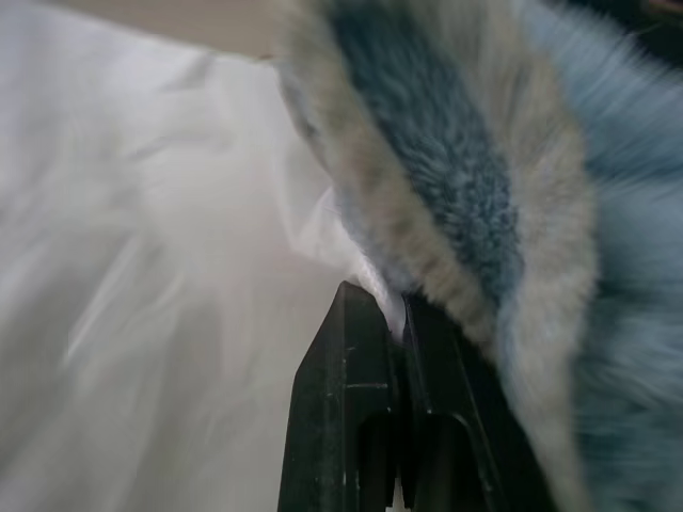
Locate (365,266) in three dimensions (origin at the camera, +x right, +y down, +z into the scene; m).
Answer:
(0.004, 0.002, 0.073)

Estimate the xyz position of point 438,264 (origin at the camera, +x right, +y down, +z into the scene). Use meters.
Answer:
(0.016, 0.001, 0.069)

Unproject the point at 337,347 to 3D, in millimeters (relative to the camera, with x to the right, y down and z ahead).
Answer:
(-1, 15, 67)

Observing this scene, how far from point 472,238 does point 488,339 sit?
0.017 metres

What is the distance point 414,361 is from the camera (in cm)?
6.5

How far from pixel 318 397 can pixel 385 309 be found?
0.019 metres

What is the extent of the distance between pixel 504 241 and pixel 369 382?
0.101ft

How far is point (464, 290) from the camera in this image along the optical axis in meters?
0.069

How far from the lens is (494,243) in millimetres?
67

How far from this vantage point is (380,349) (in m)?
0.066

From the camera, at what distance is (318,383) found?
0.063 m

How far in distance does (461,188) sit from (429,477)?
44 mm

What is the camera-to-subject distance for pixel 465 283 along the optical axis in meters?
0.068

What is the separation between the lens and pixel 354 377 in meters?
0.063

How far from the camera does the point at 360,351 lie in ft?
0.217

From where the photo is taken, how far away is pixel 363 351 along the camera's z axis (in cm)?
6.6

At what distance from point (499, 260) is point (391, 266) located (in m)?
0.018
